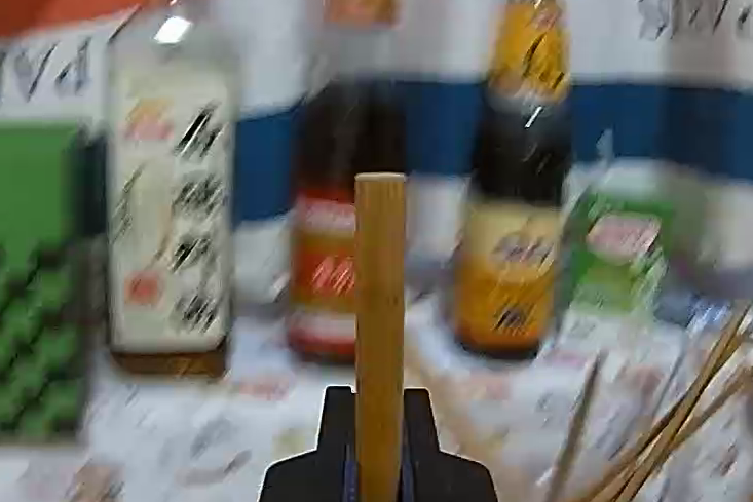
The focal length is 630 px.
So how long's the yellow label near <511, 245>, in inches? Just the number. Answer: 3.4
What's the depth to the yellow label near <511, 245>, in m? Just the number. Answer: 0.360
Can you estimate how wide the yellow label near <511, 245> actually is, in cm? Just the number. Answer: 6.0
